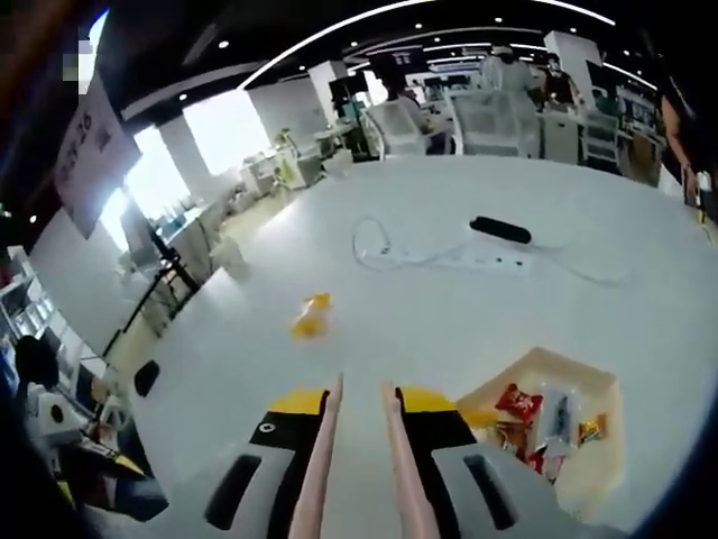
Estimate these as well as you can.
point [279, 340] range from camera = 34.5 cm
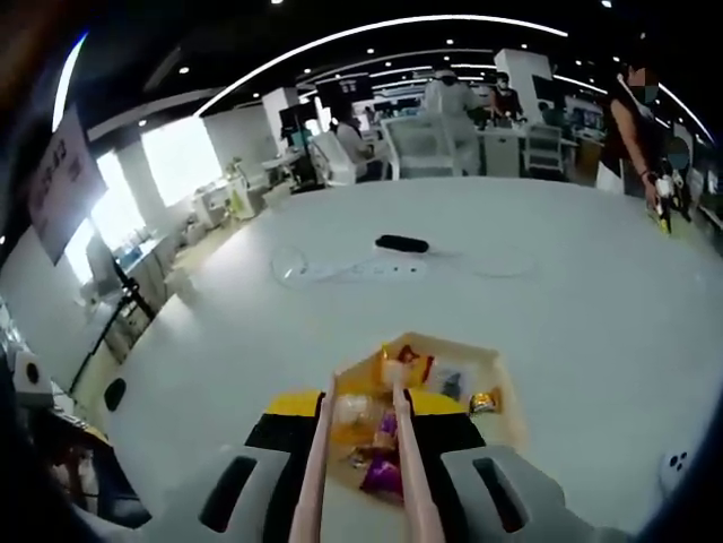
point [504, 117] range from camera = 239.4 cm
